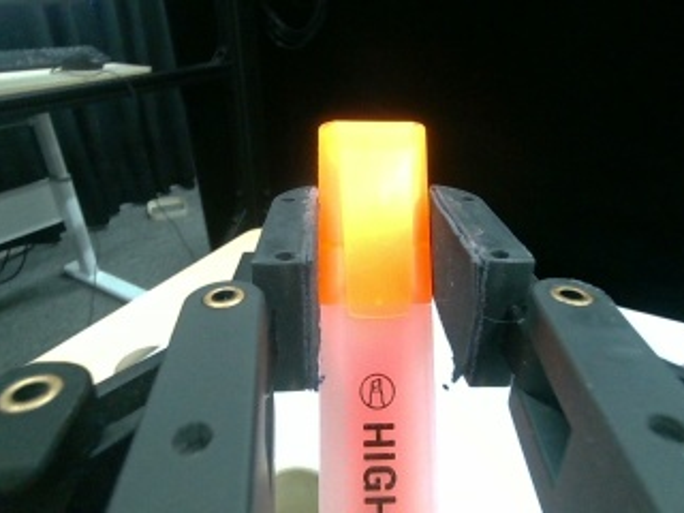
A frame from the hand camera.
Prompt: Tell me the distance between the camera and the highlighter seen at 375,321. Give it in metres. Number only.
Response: 0.103

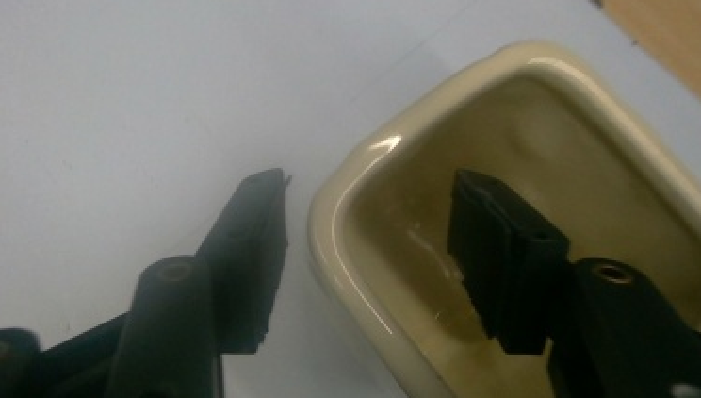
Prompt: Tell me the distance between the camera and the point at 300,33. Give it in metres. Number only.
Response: 0.212

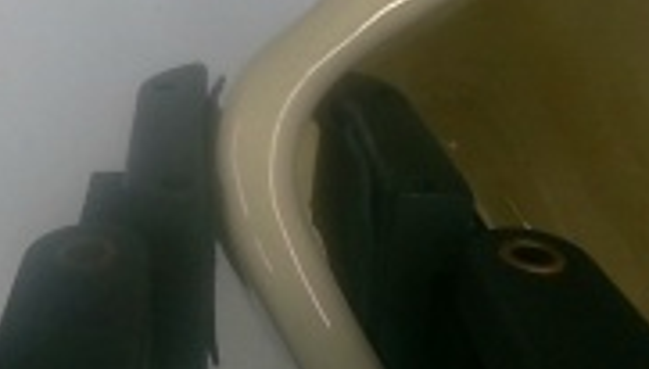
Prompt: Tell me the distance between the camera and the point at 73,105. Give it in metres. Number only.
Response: 0.175

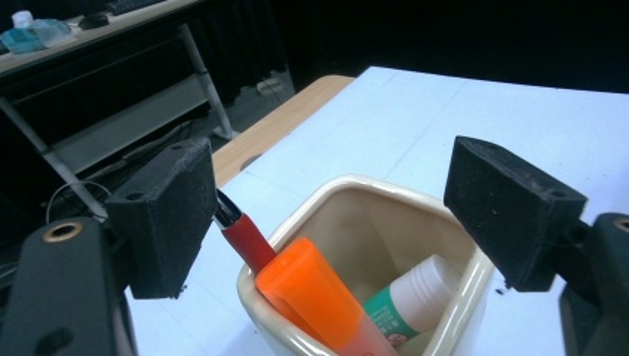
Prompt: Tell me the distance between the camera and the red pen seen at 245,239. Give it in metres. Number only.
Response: 0.113

